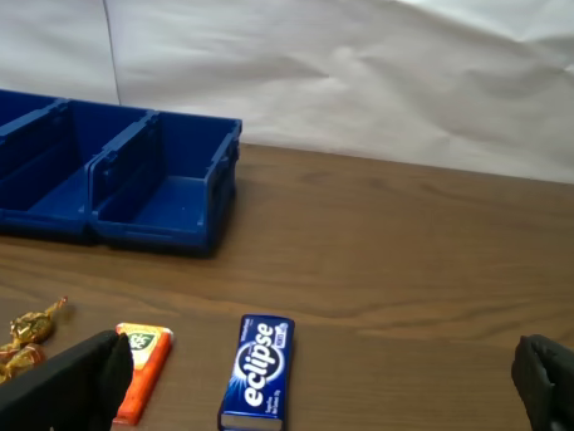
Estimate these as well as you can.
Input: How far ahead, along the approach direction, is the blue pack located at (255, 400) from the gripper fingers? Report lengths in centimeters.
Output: 8.6 cm.
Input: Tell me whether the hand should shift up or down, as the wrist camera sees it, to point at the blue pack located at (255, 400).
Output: Down.
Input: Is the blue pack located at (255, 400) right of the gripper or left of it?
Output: Left.
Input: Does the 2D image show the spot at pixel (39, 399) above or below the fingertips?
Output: Below.
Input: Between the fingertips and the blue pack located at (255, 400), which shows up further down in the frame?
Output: The blue pack located at (255, 400).
